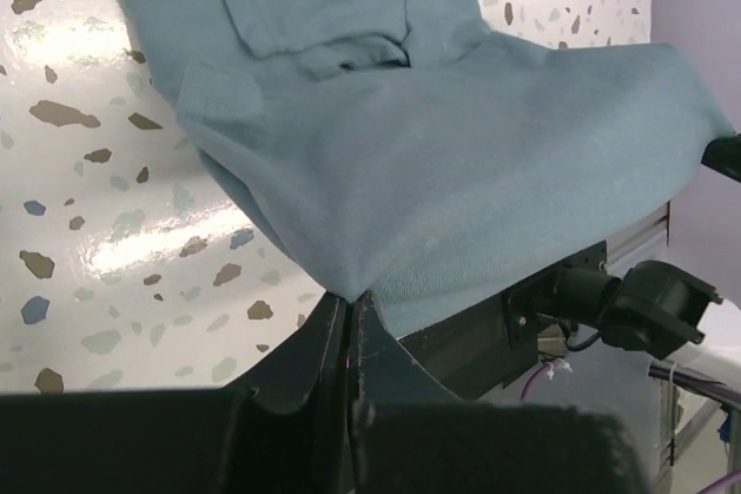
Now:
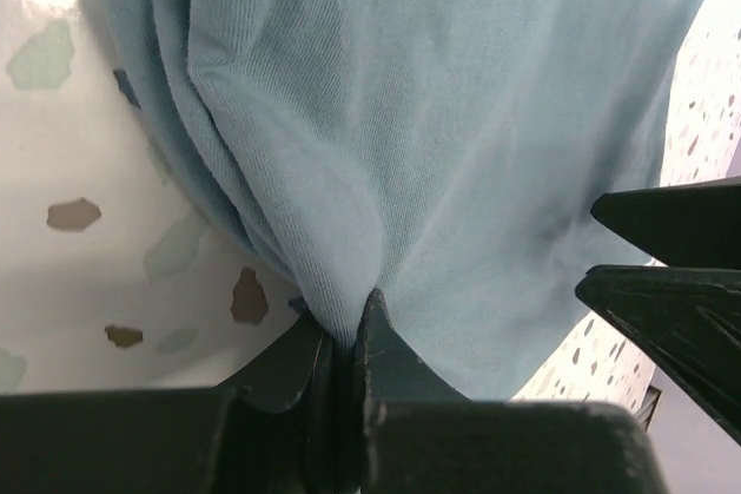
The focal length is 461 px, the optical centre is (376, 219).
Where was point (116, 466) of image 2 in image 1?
on the gripper
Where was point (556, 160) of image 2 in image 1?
out of view
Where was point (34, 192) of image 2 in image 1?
out of view
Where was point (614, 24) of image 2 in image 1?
out of view
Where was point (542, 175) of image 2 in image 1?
out of view
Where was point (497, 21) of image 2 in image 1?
out of view
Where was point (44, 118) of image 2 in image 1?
out of view
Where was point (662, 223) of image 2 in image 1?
out of view
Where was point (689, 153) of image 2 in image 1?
out of view
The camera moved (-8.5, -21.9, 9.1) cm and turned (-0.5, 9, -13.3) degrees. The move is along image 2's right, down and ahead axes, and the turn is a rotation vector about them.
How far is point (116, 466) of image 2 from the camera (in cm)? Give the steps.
Match in image 1: it moves with the camera, so can't triangulate
Estimated depth ≈ 3.0 cm
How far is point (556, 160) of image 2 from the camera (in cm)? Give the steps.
Match in image 1: out of view, so can't triangulate
Estimated depth ≈ 23.0 cm
